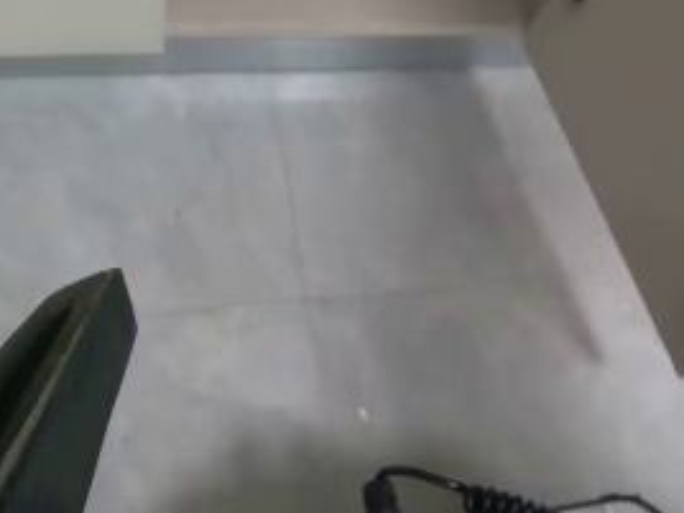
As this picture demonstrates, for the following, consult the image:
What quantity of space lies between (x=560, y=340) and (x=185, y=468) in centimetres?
41.3

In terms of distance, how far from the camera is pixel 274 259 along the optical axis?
84.4cm

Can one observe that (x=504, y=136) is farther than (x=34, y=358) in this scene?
Yes

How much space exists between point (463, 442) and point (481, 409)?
4.0cm

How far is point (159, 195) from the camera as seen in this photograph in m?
0.833

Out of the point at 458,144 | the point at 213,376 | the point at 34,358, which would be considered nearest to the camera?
the point at 34,358

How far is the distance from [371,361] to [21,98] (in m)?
0.419

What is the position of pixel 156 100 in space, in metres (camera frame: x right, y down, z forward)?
(-0.182, -0.153, 0.856)

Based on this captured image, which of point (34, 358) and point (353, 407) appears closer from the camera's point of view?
point (34, 358)

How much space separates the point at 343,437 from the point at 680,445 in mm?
382

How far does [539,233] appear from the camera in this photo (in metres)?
0.917

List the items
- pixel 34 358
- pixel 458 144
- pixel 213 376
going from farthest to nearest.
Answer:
pixel 458 144 > pixel 213 376 > pixel 34 358

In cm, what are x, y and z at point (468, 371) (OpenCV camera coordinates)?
(13.1, 11.9, 85.7)

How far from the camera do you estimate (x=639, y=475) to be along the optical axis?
87.2 centimetres

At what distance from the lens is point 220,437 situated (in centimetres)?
78.4

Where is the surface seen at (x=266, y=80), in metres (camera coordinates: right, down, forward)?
(-0.076, -0.181, 0.891)

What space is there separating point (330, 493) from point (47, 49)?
461 millimetres

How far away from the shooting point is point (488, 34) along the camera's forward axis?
0.839m

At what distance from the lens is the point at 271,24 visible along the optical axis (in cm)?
76.9

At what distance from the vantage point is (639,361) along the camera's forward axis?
906mm

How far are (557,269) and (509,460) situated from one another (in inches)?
8.55

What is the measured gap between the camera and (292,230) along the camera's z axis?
855mm
